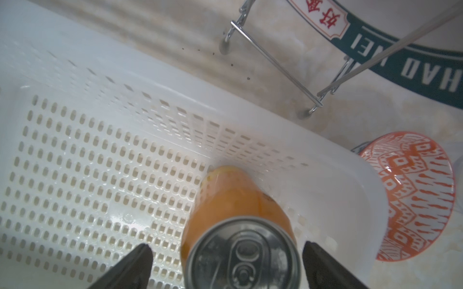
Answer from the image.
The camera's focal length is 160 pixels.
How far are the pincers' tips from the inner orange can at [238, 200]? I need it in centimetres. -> Around 2.6 centimetres, I'd say.
